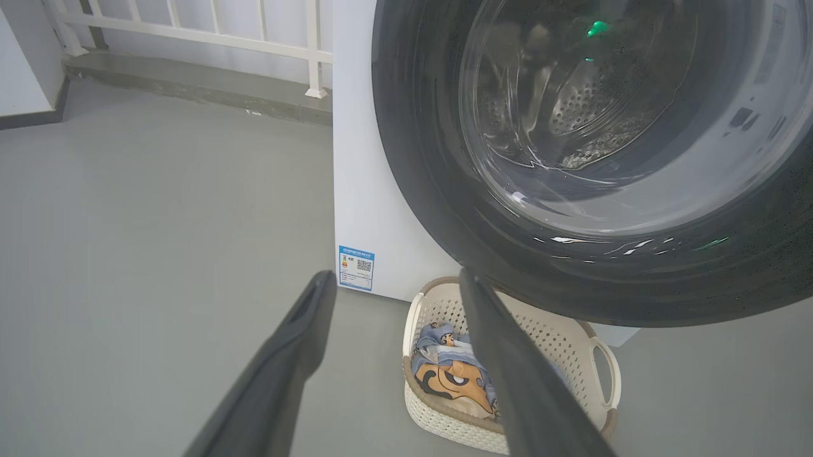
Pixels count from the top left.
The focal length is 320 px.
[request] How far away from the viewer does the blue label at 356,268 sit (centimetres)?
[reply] 59.0 centimetres
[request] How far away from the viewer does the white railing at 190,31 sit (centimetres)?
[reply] 116.7 centimetres
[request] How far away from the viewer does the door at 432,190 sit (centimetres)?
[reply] 42.8 centimetres
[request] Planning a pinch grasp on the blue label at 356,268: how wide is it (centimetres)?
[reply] 6.5 centimetres
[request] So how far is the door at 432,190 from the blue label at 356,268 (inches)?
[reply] 9.6 inches
